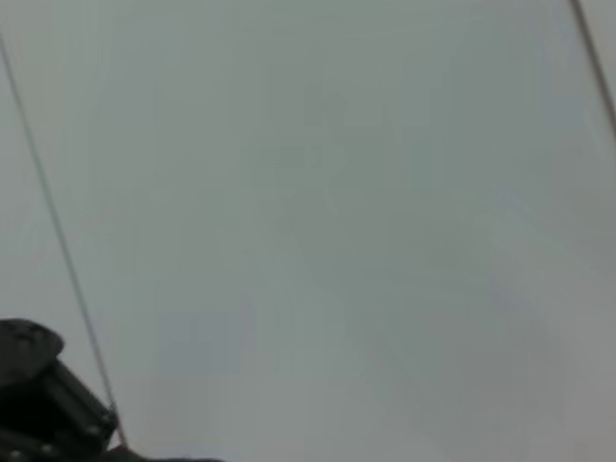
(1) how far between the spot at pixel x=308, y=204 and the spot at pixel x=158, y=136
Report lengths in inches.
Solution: 4.1 in
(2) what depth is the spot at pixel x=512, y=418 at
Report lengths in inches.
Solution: 21.3 in
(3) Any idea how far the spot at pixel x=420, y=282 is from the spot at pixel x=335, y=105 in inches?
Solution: 3.6 in
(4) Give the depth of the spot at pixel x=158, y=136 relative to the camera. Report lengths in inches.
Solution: 25.0 in
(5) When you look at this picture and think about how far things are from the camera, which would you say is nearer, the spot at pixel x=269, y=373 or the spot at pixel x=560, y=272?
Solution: the spot at pixel x=560, y=272
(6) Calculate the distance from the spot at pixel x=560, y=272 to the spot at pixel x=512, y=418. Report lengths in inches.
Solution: 3.0 in
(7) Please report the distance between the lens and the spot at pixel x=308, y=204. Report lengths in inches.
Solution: 22.9 in
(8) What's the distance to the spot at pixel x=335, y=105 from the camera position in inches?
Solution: 22.0 in
